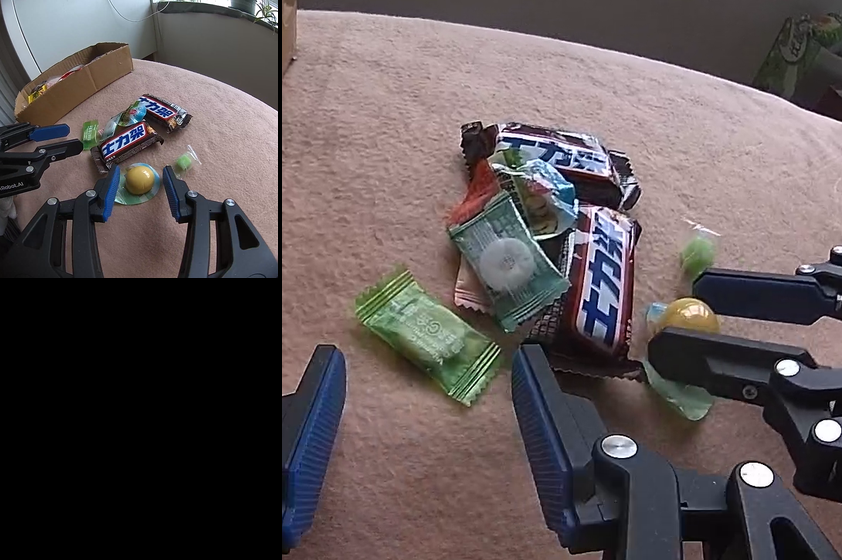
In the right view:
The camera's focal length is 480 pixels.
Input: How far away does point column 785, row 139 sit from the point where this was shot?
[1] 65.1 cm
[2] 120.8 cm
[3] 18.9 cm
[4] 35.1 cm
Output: 4
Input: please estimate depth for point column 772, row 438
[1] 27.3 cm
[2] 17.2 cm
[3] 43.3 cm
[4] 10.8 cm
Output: 2
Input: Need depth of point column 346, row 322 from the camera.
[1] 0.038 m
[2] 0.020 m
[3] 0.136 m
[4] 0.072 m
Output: 3
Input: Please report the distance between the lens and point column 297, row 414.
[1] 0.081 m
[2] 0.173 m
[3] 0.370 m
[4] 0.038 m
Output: 1
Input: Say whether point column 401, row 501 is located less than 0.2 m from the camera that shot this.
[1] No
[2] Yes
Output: 2
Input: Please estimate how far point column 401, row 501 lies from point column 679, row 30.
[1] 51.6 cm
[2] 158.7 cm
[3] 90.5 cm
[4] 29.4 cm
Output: 3
